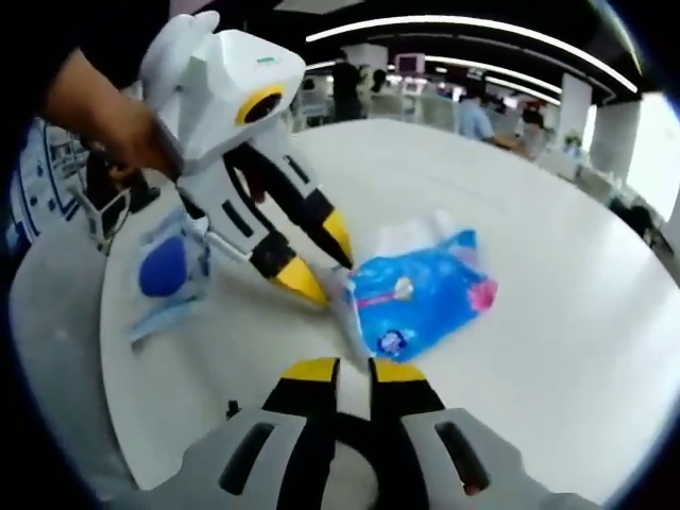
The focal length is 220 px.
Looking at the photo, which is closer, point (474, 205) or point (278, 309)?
point (278, 309)

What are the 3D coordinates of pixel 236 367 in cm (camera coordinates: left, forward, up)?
(8.4, 13.6, -8.0)

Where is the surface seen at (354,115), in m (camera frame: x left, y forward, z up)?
(-0.053, 2.806, 2.091)

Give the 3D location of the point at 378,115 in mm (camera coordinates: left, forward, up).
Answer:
(-354, 2420, 1815)

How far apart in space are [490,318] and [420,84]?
3641 millimetres

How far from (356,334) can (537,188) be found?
57.0 centimetres

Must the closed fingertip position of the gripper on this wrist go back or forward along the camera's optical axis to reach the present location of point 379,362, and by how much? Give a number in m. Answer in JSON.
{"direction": "back", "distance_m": 0.026}

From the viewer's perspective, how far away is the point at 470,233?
0.592 feet

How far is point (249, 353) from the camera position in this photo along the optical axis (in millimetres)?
146

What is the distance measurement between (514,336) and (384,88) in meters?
2.927

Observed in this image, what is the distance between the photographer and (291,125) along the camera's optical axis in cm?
237.6

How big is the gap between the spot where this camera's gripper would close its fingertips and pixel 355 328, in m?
0.021

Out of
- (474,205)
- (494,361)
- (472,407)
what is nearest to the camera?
(472,407)

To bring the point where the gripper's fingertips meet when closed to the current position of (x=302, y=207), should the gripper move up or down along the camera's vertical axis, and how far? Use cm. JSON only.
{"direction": "up", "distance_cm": 9.1}

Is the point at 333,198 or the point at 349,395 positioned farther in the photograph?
the point at 333,198

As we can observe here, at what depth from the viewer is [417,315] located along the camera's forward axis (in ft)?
0.486

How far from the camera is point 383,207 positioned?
0.293 m

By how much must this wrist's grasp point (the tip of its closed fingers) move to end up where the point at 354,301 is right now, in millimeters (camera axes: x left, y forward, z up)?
(9, 19, 27)

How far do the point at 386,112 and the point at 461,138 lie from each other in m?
2.153

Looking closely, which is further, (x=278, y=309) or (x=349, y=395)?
(x=278, y=309)

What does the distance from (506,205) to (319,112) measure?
385.4 centimetres

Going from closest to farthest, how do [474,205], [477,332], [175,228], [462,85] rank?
[477,332] < [175,228] < [474,205] < [462,85]

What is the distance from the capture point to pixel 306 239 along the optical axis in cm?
24.4

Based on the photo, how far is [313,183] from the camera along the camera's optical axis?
15.7 centimetres

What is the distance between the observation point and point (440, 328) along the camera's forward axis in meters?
0.147

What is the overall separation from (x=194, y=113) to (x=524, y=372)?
25.7cm

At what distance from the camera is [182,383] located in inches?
4.66
